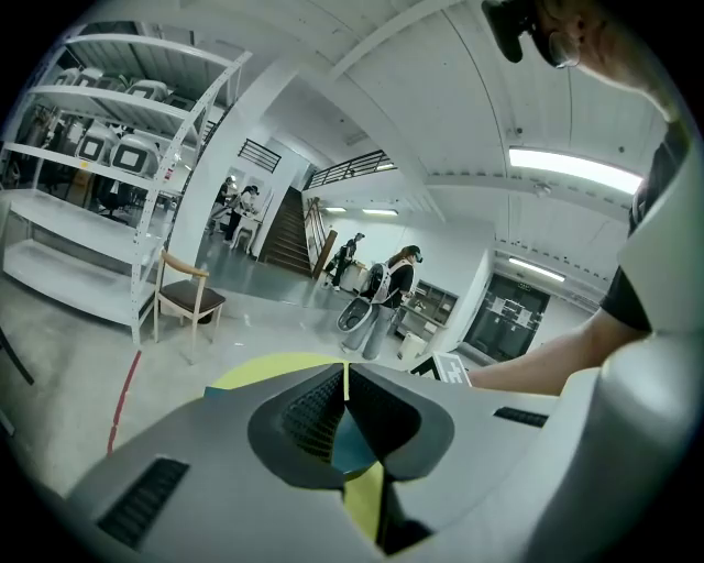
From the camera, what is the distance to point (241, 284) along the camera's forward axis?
1.795 metres

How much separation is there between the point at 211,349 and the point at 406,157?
3.147 metres

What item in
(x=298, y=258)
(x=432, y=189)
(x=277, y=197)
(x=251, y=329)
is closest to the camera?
(x=251, y=329)

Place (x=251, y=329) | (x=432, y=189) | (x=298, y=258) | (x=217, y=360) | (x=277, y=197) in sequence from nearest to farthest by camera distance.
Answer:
1. (x=217, y=360)
2. (x=251, y=329)
3. (x=432, y=189)
4. (x=277, y=197)
5. (x=298, y=258)

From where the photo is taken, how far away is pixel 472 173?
1746 millimetres

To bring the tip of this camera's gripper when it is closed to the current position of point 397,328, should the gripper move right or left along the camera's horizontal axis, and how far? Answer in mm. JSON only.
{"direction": "right", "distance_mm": 1029}

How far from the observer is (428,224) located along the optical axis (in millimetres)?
3519

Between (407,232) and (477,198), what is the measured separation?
184.0 centimetres

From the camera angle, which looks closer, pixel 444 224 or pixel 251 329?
pixel 251 329

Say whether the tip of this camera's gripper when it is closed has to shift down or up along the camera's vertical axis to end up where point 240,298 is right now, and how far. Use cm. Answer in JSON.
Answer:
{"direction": "down", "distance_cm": 12.3}

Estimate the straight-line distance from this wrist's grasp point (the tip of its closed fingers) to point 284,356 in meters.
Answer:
0.413

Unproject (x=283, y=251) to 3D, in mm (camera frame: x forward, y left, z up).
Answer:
(3883, 1622, 754)

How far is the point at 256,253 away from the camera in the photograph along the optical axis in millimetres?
3128

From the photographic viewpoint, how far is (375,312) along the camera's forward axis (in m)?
1.996

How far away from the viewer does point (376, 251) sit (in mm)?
4385

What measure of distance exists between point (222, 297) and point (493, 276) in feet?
20.771

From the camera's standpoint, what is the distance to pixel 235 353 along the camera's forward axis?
1178mm

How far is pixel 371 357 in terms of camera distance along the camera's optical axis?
6.798 ft

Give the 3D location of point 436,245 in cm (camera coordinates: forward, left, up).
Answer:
(328.9, -185.8, 77.8)

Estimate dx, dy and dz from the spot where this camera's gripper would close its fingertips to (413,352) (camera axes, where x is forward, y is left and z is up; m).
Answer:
(2.266, -0.978, -1.044)

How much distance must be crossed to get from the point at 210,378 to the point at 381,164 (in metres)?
4.947

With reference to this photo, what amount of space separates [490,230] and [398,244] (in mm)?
2041

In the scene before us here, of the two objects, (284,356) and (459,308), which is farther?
(459,308)

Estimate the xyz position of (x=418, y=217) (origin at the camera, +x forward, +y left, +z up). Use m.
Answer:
(3.744, -1.688, 1.588)

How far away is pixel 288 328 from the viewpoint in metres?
1.958

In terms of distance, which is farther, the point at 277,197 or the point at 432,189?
the point at 277,197

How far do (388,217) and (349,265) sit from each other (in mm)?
1766
